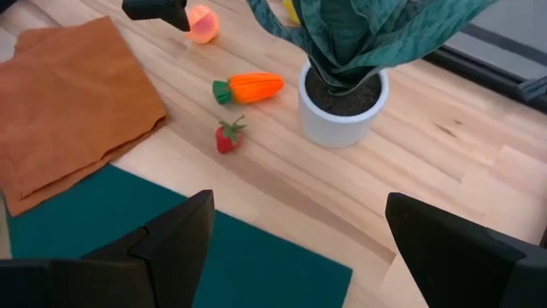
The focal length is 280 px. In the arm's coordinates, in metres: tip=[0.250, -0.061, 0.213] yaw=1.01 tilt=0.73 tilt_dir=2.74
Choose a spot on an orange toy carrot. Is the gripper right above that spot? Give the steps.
Orange toy carrot: at (249, 87)
Spot straight below the gripper: (308, 240)
Offset right in the image ≈ -0.066 m
Offset up in the image ≈ 0.184 m
Image right, in the arm's axes = (cos(yaw), sin(yaw)) = (cos(1.01), sin(1.01)) = (0.532, 0.847)
Image up, in the arm's axes = (-sin(yaw), cos(yaw)) = (-0.847, 0.532)
Move = offset right × image right + offset up × image up = -0.066 × (0.532, 0.847) + 0.184 × (-0.847, 0.532) = (-0.191, 0.042) m
Goal = tip + move = (0.250, -0.061) + (-0.191, 0.042) = (0.059, -0.019) m
Distance to move = √((-0.191)² + 0.042²) = 0.196 m
Lined up (within 0.02 m)? 0.196 ≥ 0.02, so no
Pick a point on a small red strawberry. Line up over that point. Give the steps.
Small red strawberry: at (226, 137)
Spot straight below the gripper: (308, 240)
Offset right in the image ≈ -0.092 m
Offset up in the image ≈ 0.118 m
Image right, in the arm's axes = (cos(yaw), sin(yaw)) = (cos(1.01), sin(1.01)) = (0.532, 0.847)
Image up, in the arm's axes = (-sin(yaw), cos(yaw)) = (-0.847, 0.532)
Move = offset right × image right + offset up × image up = -0.092 × (0.532, 0.847) + 0.118 × (-0.847, 0.532) = (-0.149, -0.015) m
Goal = tip + move = (0.250, -0.061) + (-0.149, -0.015) = (0.101, -0.076) m
Distance to move = √((-0.149)² + (-0.015)²) = 0.150 m
Lined up to begin with (within 0.02 m)? 0.150 ≥ 0.02, so no
